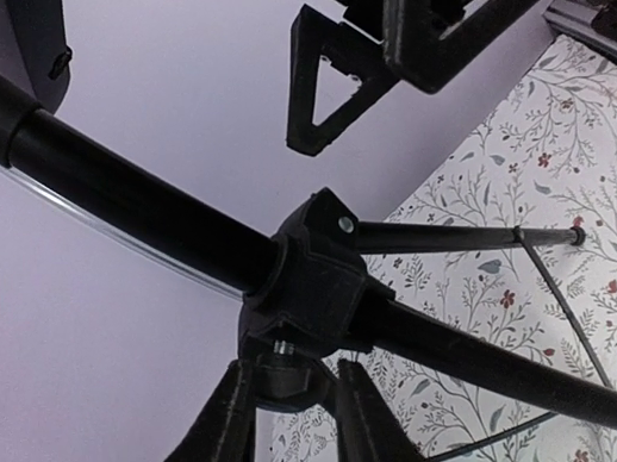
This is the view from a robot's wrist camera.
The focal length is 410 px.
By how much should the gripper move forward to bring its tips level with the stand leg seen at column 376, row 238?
Around 6.2 centimeters.

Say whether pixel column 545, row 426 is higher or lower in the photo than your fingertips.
Lower.

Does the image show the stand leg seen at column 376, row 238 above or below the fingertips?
Above.

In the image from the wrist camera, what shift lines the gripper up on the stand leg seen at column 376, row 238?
3.0 centimeters to the right and 0.0 centimeters up.

